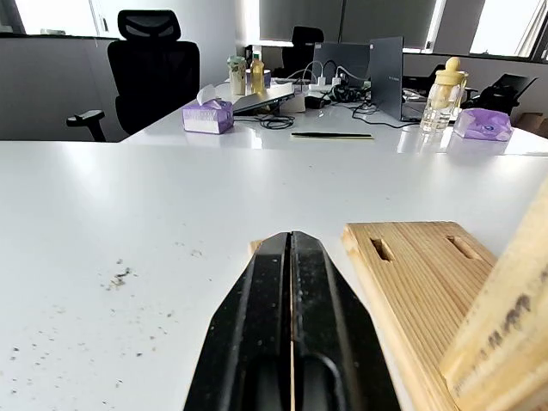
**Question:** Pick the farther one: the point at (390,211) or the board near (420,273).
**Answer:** the point at (390,211)

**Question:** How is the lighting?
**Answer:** It is bright, with light from the windows reflecting off the white tabletops.

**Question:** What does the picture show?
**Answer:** A black gripper over a white table with pieces of wood on the right, and an office desk with a laptop, bottles, tissue packs and black chairs behind.

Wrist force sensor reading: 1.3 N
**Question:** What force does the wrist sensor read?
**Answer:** 1.3 N

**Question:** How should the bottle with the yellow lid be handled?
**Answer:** Gently, keeping it upright.

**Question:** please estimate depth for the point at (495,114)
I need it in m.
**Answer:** approx. 0.719 meters

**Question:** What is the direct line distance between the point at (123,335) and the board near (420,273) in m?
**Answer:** approx. 0.256 meters

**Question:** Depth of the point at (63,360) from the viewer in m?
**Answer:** approx. 0.183 meters

